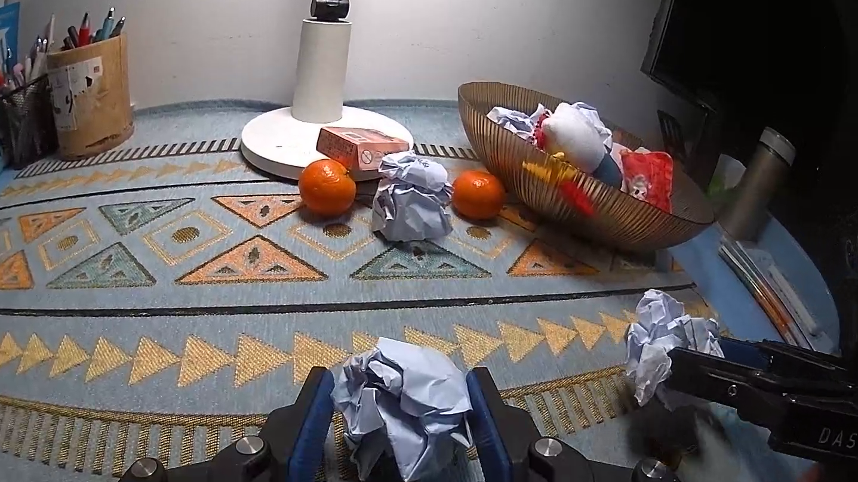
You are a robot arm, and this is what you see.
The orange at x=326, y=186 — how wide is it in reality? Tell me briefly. 3.3 centimeters
